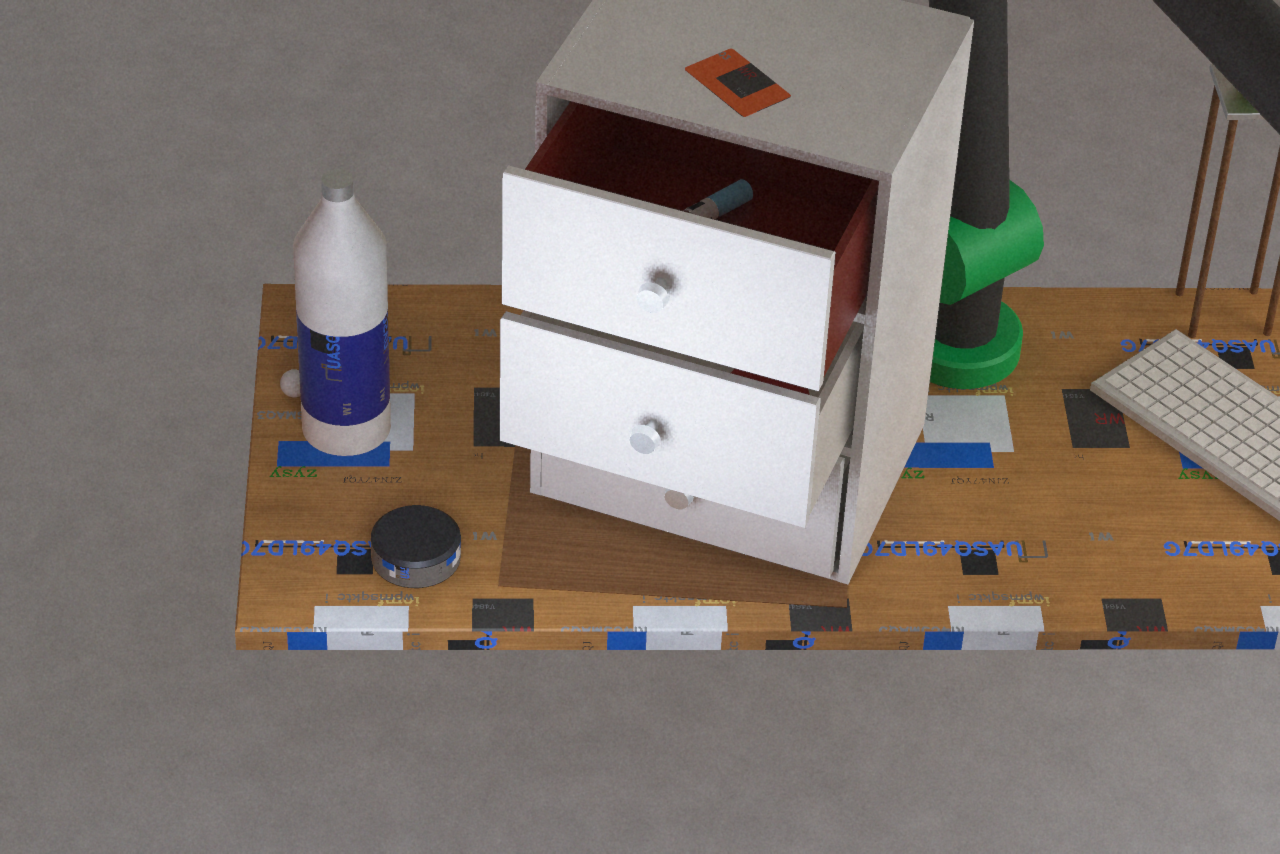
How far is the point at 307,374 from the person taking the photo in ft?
10.441

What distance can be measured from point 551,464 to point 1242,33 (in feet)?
2.586

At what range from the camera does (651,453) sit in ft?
9.646

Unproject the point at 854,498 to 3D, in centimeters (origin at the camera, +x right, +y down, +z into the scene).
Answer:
(19.9, 6.6, 304.9)

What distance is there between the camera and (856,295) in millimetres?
2878

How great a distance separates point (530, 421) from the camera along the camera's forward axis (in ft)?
9.745

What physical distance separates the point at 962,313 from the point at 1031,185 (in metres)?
1.538

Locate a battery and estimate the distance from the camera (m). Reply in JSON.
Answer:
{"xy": [723, 201], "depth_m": 2.980}

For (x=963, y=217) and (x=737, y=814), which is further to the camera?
(x=737, y=814)

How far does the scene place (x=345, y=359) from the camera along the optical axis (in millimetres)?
3149

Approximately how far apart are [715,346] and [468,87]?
2165 millimetres

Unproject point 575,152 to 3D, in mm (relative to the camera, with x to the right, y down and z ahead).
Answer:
(-58, -246, 2948)

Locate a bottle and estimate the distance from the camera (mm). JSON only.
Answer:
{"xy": [342, 323], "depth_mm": 3119}

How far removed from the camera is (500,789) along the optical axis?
3907 millimetres

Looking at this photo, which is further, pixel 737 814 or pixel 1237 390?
pixel 737 814

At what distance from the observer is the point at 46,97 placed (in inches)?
191.98

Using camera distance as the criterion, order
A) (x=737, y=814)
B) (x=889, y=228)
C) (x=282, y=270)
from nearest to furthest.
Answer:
(x=889, y=228), (x=737, y=814), (x=282, y=270)

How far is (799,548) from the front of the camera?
10.171 ft

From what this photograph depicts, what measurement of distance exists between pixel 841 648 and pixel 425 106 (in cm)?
198.5
